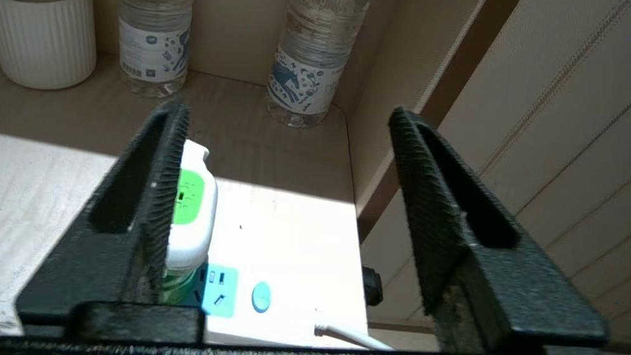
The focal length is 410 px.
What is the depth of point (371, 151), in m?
0.352
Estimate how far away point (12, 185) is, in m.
0.318
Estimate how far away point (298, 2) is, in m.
0.341
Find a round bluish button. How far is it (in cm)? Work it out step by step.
Pixel: (261, 296)
Opposite edges: (261, 281), (261, 312)
Span in the image = 312 − 281 = 31 px
Real span ≈ 2.0 cm
Distance from the camera = focal length × real span / span in the image = 410 × 2.0 / 31 = 26.5 cm
